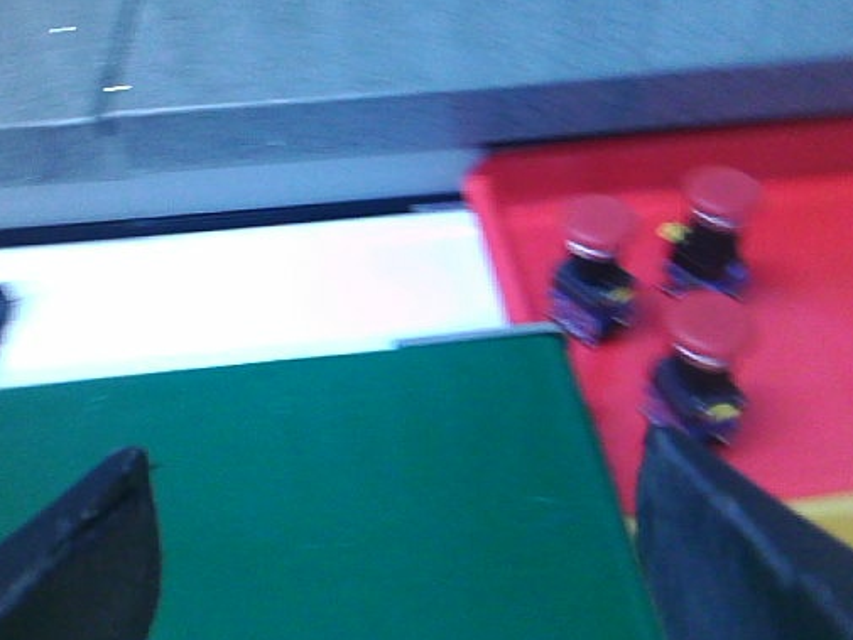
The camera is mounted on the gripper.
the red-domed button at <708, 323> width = 1.3 inches.
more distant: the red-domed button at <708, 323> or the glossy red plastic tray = The glossy red plastic tray.
